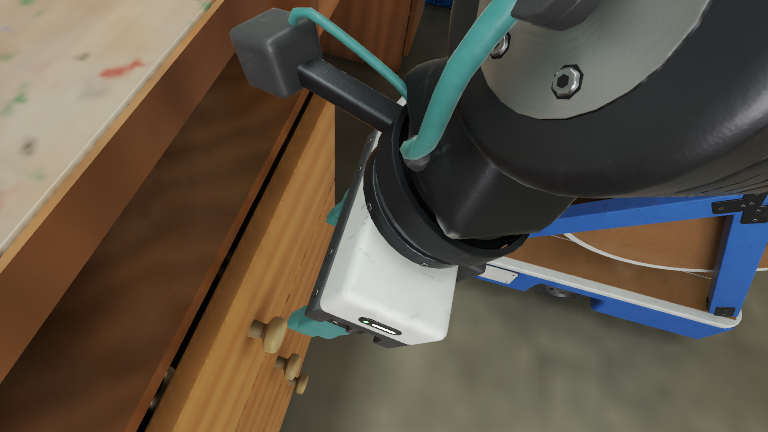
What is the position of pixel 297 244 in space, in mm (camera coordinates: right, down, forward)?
(-98, 32, 446)

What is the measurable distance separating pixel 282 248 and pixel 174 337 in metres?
0.142

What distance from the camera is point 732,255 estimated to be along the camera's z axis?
65.3 cm

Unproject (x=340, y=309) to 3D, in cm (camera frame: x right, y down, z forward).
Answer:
(-1.7, 3.6, 15.2)

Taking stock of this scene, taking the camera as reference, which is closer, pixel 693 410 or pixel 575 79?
pixel 575 79

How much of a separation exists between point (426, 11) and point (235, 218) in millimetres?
1466

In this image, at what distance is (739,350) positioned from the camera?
0.956 meters

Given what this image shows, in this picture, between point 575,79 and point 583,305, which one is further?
point 583,305

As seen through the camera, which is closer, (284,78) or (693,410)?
(284,78)

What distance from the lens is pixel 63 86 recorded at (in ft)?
0.446

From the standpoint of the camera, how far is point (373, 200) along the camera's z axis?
0.150 m

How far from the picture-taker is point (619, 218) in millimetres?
645

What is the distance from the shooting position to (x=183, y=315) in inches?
10.41

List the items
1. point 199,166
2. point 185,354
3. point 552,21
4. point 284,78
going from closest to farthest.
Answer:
point 552,21
point 284,78
point 185,354
point 199,166

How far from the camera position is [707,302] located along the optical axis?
2.677ft

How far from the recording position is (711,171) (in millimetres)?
64

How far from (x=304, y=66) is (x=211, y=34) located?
0.182ft

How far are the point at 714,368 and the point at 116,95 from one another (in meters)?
1.244

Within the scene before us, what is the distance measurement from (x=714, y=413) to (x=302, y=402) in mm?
908

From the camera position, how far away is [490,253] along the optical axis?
13.9 cm

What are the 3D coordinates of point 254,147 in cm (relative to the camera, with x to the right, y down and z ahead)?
(-11.2, -5.9, 34.0)

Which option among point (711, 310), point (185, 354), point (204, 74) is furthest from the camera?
point (711, 310)

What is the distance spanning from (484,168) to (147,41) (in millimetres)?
138
